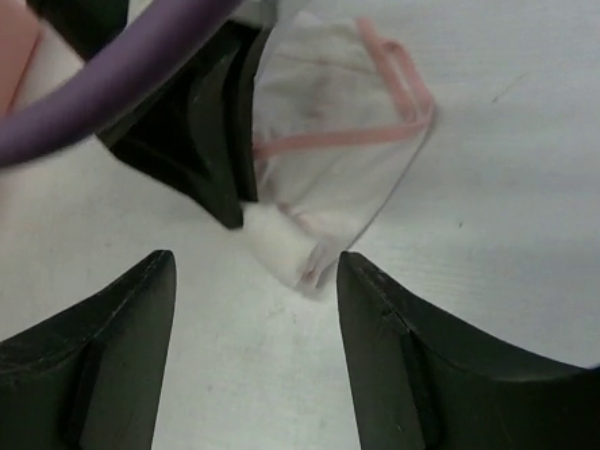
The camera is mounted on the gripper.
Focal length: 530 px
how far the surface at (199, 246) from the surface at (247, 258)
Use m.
It's about 0.033 meters.

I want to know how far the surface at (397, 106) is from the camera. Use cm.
Close to 29.3 centimeters.

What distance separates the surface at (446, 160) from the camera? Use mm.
Depth: 277 millimeters.

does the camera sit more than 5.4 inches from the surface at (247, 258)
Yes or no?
Yes

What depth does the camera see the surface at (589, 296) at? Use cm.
Maybe 24.1 centimeters.

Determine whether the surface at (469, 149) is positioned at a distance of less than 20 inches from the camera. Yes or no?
Yes

